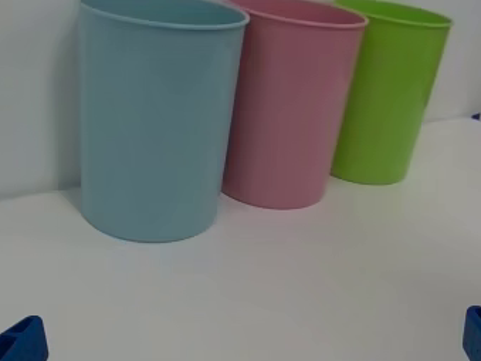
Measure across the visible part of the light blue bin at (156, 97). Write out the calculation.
True size ≈ 14.3 cm
Opposite edges: (81, 107), (229, 128)
Apparent size = √((229 − 81)² + (128 − 107)²) = 149 px
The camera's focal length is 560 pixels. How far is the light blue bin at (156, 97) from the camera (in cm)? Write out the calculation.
Depth = focal length × true size / apparent size = 560 × 14.3 / 149 = 53.7 cm
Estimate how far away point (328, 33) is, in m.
0.57
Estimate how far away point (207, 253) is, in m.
0.56
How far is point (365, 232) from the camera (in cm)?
64.4
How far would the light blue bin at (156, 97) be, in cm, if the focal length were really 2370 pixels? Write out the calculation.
Depth = focal length × true size / apparent size = 2370 × 14.3 / 149 = 227.5 cm
